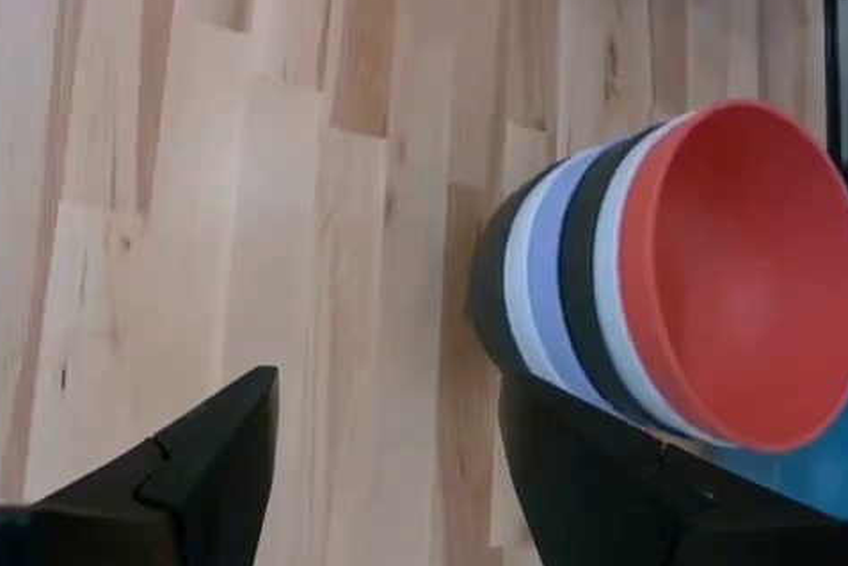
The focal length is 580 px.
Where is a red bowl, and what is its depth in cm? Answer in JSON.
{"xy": [744, 267], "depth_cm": 30.7}
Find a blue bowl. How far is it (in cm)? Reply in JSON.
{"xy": [847, 476], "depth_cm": 43.9}
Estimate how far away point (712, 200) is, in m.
0.30
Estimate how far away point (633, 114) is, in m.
0.44
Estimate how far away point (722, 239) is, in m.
0.31
